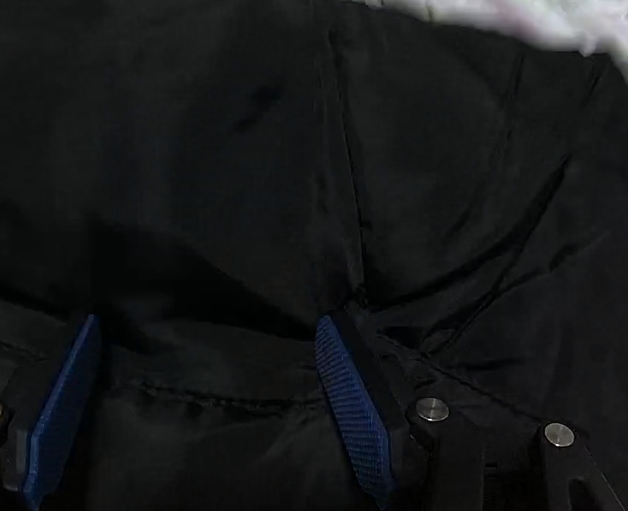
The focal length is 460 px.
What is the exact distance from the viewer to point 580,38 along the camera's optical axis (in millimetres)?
257

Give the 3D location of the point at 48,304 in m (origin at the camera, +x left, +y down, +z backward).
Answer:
(0.069, 0.015, -0.108)

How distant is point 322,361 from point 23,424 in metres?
0.071

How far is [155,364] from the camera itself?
0.361 ft

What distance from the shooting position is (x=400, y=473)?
0.071m

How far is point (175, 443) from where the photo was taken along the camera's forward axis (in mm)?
99

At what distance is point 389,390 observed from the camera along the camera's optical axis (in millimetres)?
87

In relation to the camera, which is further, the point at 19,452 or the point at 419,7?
the point at 419,7

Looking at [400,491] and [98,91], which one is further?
[98,91]

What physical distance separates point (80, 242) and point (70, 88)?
0.046 meters

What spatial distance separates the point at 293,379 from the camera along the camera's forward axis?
4.52 inches

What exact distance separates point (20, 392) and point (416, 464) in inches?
2.86

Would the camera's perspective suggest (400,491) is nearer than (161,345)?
Yes

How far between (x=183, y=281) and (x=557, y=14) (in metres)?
0.317

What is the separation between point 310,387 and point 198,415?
0.093ft

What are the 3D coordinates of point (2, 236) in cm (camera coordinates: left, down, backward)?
(8.0, -0.3, -10.0)

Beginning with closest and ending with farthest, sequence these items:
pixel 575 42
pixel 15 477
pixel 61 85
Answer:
pixel 15 477 < pixel 61 85 < pixel 575 42

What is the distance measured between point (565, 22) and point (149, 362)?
33.1 centimetres

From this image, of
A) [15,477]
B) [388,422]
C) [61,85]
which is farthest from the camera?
[61,85]

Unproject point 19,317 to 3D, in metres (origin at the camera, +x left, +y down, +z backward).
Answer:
(0.078, 0.019, -0.105)

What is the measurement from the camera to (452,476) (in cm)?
6.6

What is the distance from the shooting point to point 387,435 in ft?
0.249

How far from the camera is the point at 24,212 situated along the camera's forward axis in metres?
0.101
